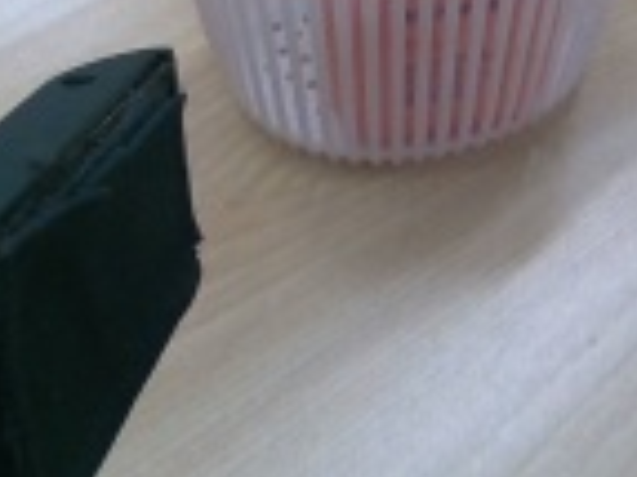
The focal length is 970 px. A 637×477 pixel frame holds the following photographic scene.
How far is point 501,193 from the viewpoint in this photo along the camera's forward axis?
29.4cm

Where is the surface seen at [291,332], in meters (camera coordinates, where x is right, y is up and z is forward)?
(-0.006, -0.025, 0.278)

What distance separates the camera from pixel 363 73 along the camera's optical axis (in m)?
0.260

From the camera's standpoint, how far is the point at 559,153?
300 millimetres

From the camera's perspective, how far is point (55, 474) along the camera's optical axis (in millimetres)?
83

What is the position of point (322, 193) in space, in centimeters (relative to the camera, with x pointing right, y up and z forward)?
(0.2, 1.4, 30.1)

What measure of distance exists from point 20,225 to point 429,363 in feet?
0.663

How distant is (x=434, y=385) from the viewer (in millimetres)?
266

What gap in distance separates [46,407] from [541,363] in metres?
0.203

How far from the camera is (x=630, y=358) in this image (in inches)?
10.35

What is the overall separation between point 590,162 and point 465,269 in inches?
2.18

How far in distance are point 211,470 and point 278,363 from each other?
32mm

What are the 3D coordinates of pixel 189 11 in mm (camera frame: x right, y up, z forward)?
(-44, 80, 346)

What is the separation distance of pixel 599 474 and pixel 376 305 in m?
0.076

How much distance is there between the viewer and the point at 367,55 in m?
0.252

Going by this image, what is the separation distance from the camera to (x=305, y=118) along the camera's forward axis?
284 mm

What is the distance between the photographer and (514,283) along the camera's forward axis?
279 mm

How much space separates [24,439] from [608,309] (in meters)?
0.219
